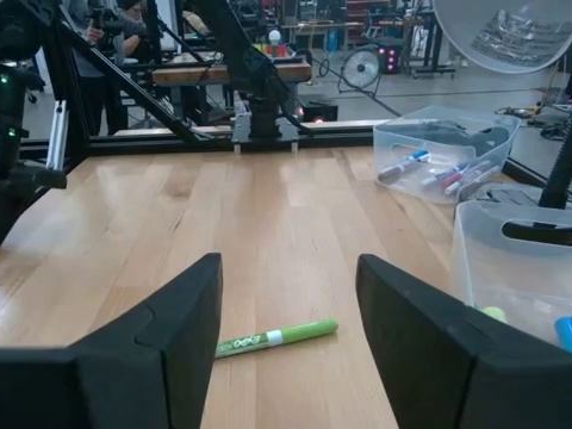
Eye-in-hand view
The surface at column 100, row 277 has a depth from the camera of thirty-nine centimetres.
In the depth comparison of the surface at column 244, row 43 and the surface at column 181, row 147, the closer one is the surface at column 244, row 43.
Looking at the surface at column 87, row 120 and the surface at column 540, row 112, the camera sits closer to the surface at column 87, row 120.
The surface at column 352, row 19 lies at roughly three hundred eighty-one centimetres from the camera.
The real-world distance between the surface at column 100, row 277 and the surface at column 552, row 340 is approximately forty-one centimetres.
